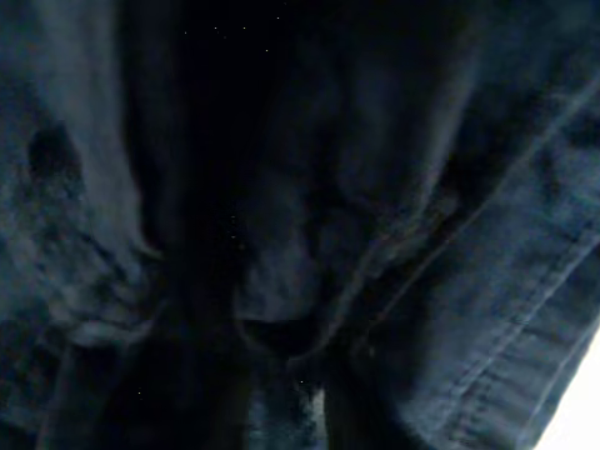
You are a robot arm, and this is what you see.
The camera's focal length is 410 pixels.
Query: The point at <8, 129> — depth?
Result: The point at <8, 129> sits about 80 mm away.
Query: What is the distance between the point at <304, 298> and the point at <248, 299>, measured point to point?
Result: The distance is about 12 mm.
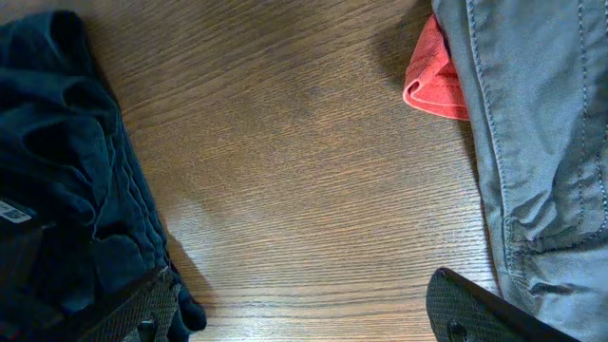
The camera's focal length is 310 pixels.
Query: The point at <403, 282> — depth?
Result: The point at <403, 282> sits about 196 mm away.
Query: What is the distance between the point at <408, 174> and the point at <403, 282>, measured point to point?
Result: The distance is about 73 mm.
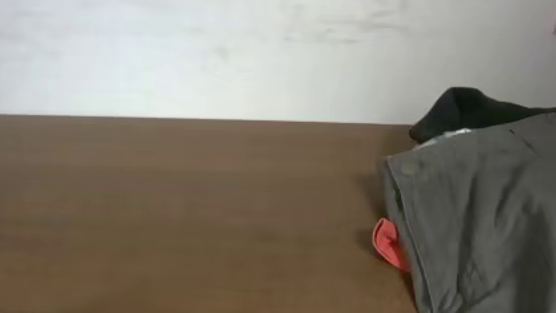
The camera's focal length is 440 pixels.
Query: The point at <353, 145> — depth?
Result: The point at <353, 145> sits about 569 mm away.
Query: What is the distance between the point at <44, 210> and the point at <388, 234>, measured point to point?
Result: The distance is about 333 mm.
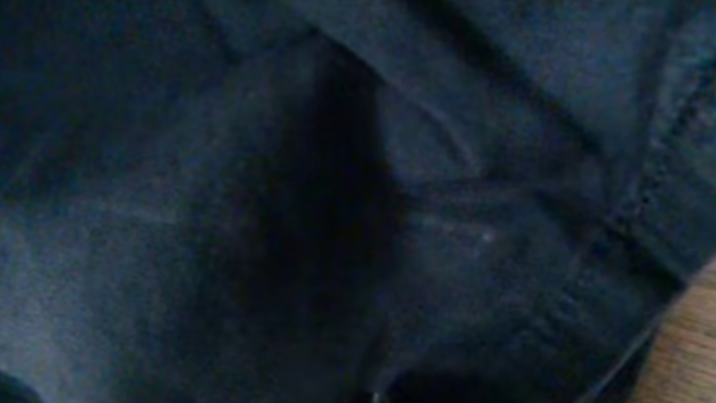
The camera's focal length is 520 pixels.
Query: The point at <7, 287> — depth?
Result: The point at <7, 287> sits about 126 mm away.
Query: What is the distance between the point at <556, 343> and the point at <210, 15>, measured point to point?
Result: The distance is about 92 mm.
